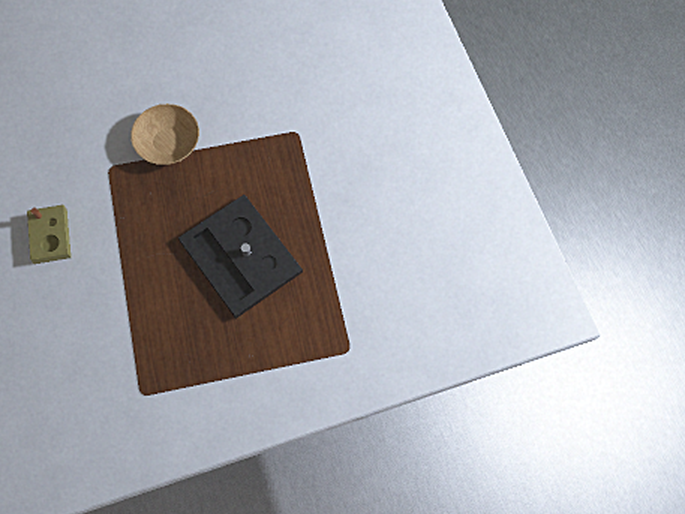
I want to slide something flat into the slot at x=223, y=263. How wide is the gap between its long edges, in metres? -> 0.02
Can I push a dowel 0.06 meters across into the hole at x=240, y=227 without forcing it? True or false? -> False.
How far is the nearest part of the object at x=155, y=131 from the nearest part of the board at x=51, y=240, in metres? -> 0.12
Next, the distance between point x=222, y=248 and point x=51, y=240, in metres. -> 0.23
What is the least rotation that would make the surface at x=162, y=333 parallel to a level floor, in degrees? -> 0
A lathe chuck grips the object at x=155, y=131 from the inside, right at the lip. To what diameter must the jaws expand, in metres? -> 0.09
